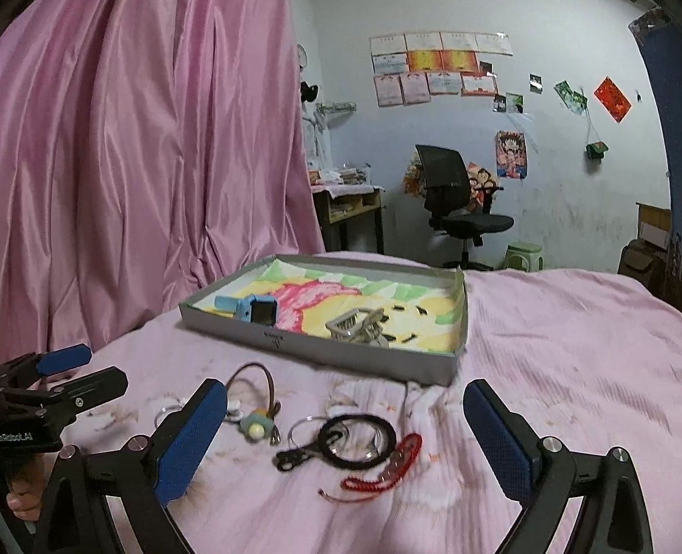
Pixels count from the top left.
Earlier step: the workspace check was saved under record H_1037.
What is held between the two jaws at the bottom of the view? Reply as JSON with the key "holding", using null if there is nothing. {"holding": null}
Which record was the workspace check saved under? Record H_1037
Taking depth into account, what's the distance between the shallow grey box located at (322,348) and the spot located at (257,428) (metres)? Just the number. 0.106
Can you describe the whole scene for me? A bed with a pink cover has several small items on it, including rings, a black loop and a red coiled cord, in front of a shallow box with a colourful inside. Behind it are a pink curtain, a desk, a black office chair and a pale wall with papers and pictures stuck on it. Parts of black grippers with blue pads show at the left and along the bottom.
